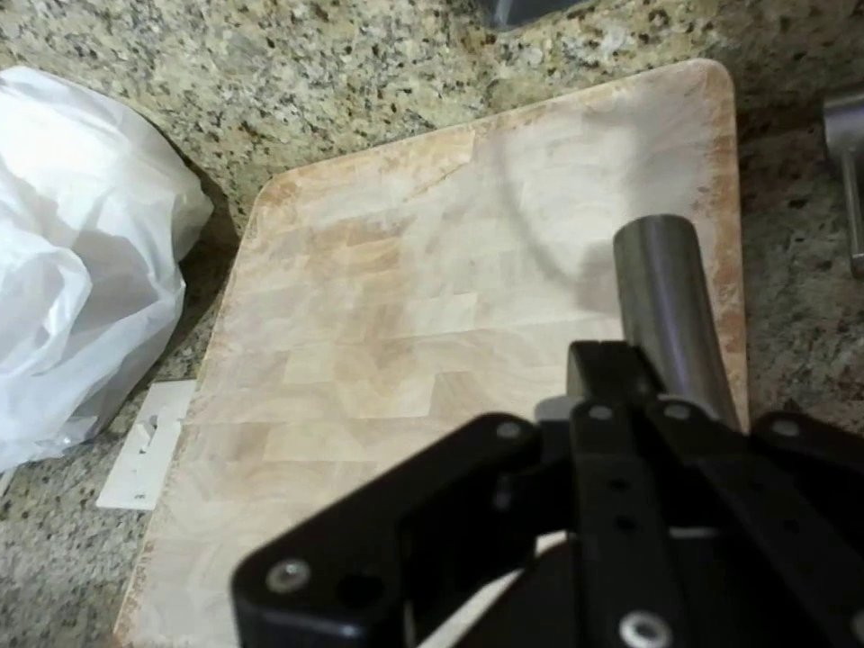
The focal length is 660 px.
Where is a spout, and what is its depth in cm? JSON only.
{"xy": [667, 288], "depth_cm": 17.1}
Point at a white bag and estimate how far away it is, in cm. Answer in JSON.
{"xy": [42, 262], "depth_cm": 46.0}
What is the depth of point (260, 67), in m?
0.46
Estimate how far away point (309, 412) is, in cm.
40.9
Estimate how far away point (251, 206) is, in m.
0.60
